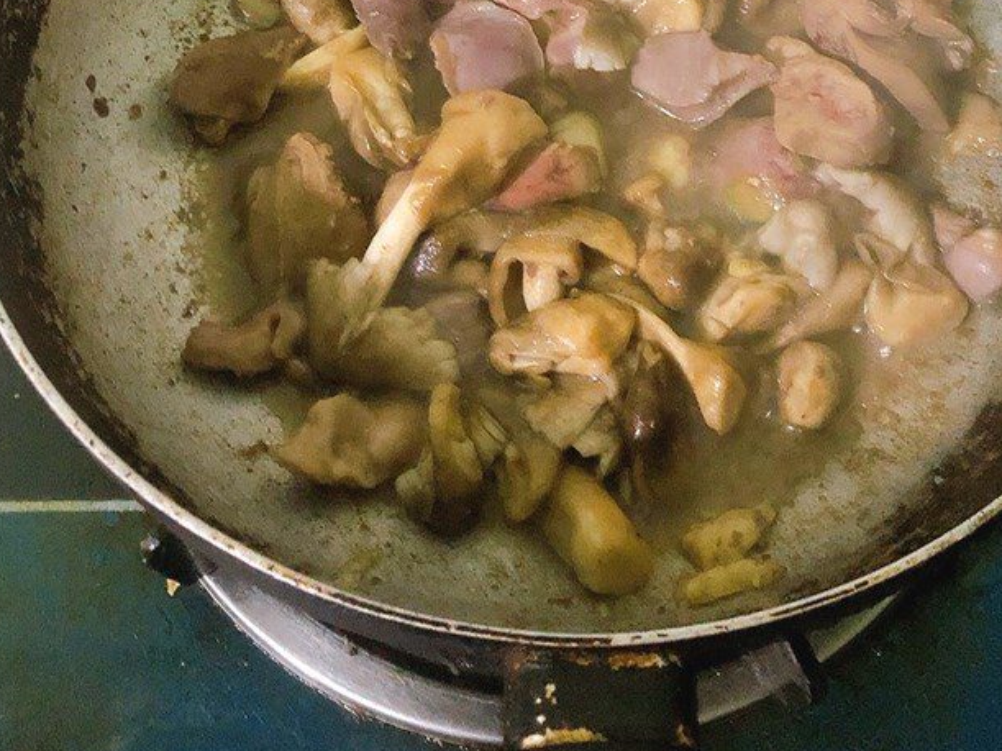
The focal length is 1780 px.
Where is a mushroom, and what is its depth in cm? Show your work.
Pixel: (443, 189)
Edges: (345, 336), (515, 97)
Size in pixels = sqrt((515 - 345)**2 + (336 - 97)**2) = 293 px
True size ~ 6.8 cm
Distance = focal length * true size / size in pixels = 1780 * 6.8 / 293 = 41.3 cm
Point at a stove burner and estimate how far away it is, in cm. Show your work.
Pixel: (468, 702)
Edges: (217, 604), (847, 643)
Size in pixels = sqrt((847 - 217)**2 + (643 - 604)**2) = 631 px
True size ~ 13.9 cm
Distance = focal length * true size / size in pixels = 1780 * 13.9 / 631 = 39.2 cm
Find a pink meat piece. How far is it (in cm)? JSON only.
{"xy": [873, 38], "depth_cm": 43.7}
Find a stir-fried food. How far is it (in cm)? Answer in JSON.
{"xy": [591, 182], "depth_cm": 42.4}
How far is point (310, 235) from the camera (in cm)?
41.0
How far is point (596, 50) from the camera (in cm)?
43.8
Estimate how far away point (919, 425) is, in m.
0.405
